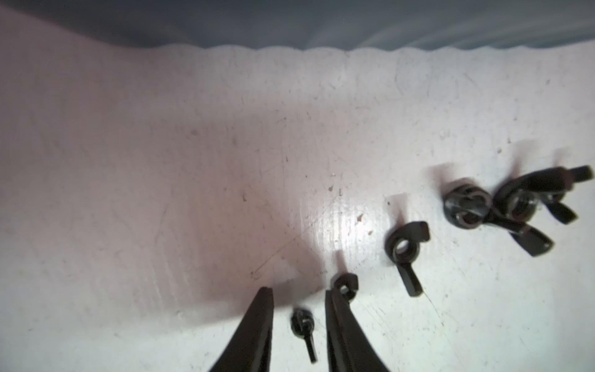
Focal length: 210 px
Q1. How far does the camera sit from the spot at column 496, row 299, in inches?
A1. The camera is 4.8in from the spot at column 496, row 299.

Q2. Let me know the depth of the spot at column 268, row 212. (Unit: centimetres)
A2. Approximately 9.1cm.

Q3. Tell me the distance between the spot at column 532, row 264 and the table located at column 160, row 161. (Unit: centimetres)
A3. Around 19.9cm, point to point.

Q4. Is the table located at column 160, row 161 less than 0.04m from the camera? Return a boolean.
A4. false

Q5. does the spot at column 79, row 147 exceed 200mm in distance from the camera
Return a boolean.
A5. false

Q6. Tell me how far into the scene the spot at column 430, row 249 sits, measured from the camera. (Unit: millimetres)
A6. It's about 108mm away.

